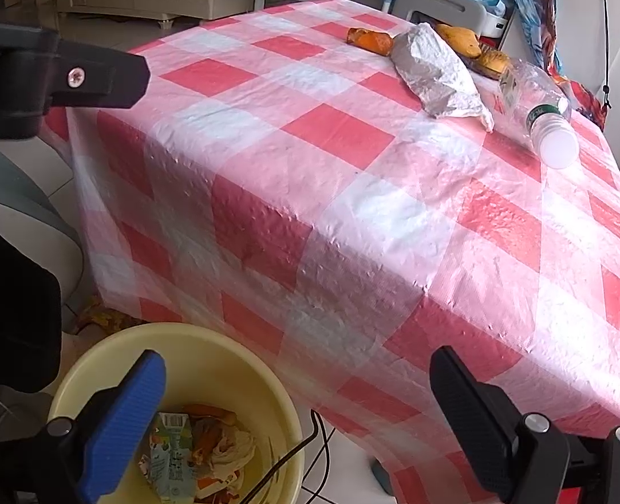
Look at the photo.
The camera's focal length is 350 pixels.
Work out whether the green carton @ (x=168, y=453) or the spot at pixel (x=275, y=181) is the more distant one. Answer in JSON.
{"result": "green carton @ (x=168, y=453)"}
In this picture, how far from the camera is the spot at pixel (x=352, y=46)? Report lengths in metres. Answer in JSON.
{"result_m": 0.333}
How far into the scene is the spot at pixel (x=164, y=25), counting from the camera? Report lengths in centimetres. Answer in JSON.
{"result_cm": 138.9}
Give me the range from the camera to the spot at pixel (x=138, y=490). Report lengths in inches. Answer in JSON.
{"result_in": 13.1}
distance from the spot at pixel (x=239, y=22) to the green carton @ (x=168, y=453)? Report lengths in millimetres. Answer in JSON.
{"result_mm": 521}
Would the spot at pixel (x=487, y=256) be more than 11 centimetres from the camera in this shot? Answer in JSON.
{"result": true}
